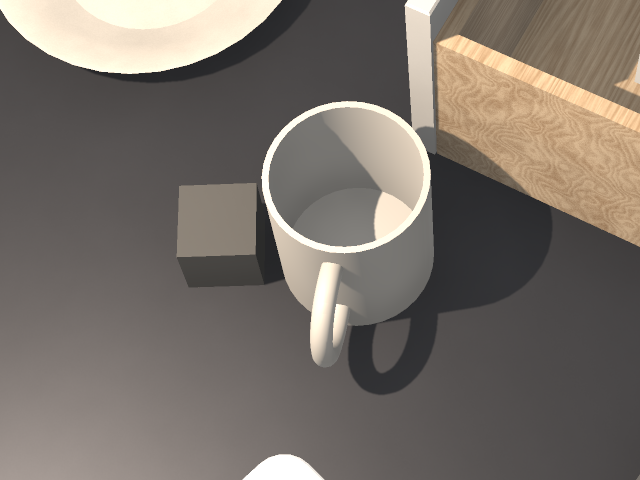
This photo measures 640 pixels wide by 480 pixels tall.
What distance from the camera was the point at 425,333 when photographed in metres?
0.777

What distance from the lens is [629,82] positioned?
805 mm

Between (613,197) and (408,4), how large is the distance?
13.7 cm

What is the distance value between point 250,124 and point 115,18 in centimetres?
9.6

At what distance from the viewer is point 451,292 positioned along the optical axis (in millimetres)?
785

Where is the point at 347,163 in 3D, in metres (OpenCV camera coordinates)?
(0.013, -0.037, 0.782)

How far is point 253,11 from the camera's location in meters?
0.836

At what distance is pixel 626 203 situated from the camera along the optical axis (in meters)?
0.741

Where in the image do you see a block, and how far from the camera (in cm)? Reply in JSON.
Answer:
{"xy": [221, 235], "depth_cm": 76.6}

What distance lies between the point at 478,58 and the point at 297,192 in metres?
0.126

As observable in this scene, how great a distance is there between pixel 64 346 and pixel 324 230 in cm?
13.8

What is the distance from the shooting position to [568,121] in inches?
27.70

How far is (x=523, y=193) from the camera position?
0.803 m

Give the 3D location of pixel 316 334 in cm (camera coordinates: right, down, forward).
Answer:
(-0.2, 4.1, 71.0)

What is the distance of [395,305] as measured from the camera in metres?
0.771

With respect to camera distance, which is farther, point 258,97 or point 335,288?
point 258,97

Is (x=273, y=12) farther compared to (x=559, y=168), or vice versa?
(x=273, y=12)

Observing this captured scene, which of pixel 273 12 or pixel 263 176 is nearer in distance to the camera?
pixel 263 176
